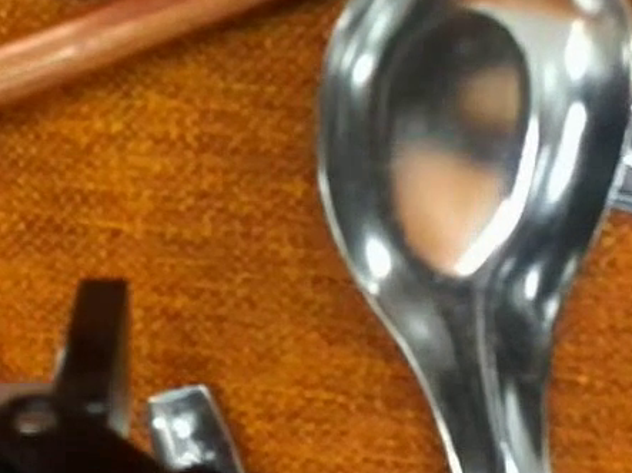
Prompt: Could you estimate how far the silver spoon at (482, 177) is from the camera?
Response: 13.5 cm

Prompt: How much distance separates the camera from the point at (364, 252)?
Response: 14.2 cm

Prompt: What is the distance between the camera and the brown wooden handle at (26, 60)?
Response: 15.1 cm

